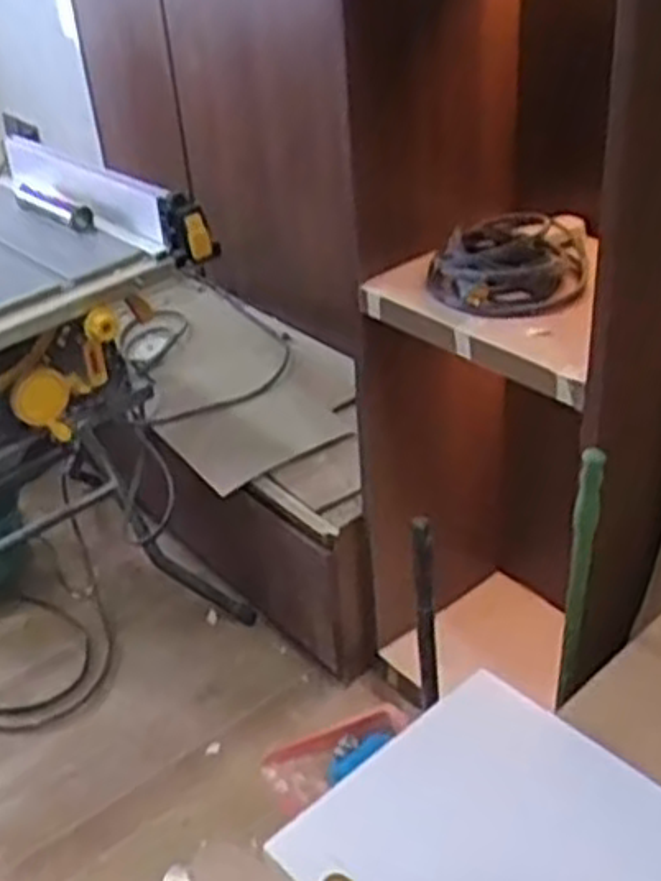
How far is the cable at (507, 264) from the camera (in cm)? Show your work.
Edge pixels: (425, 279), (588, 261)
Actual span ≈ 23.2 cm
Span in pixels = √((588 - 425)² + (279 - 261)²) = 164 px
Focal length ≈ 990 px
Distance = focal length × actual span / span in pixels = 990 × 23.2 / 164 = 140.0 cm
